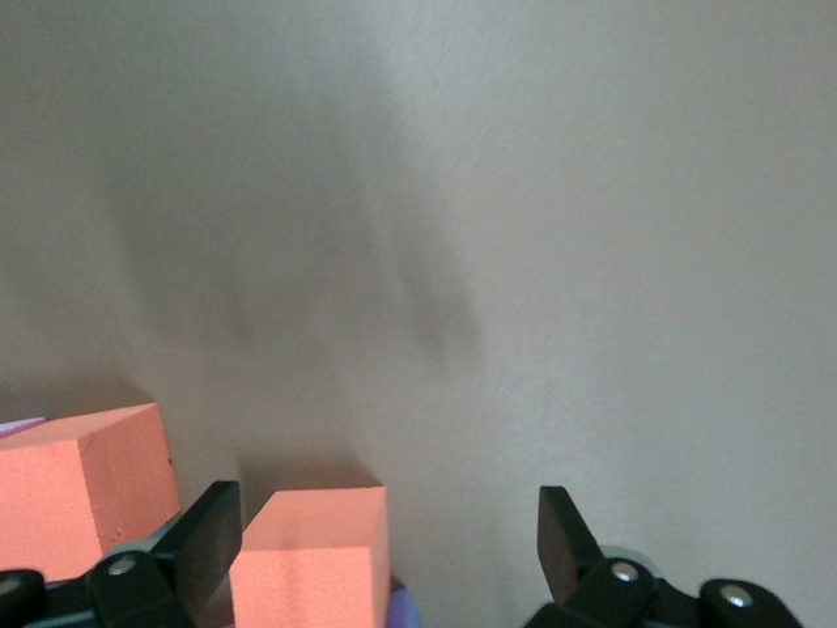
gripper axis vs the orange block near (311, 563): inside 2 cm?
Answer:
no
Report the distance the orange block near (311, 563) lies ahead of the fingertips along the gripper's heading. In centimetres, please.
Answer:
~2.3 cm
